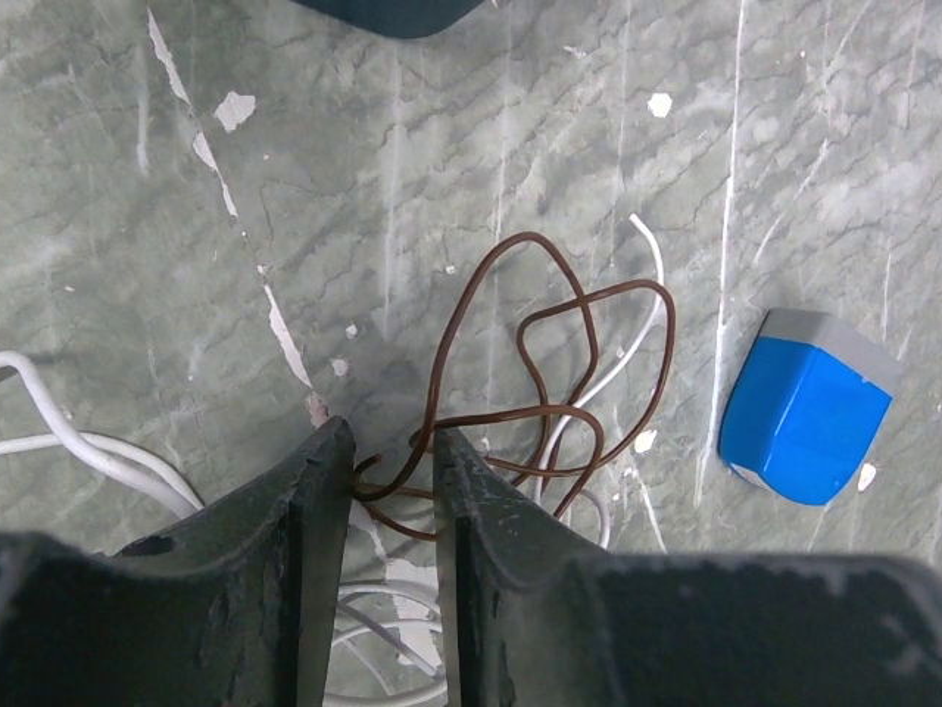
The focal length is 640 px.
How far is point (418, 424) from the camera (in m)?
0.160
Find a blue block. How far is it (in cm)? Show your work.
Pixel: (807, 405)
Edges: (766, 486), (845, 323)
Apparent size = sqrt((845 - 766)^2 + (486 - 323)^2) = 181 px
True size: about 5.2 cm
Distance = focal length * true size / apparent size = 640 * 5.2 / 181 = 18.4 cm
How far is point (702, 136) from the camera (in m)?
0.178
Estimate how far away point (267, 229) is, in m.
0.139
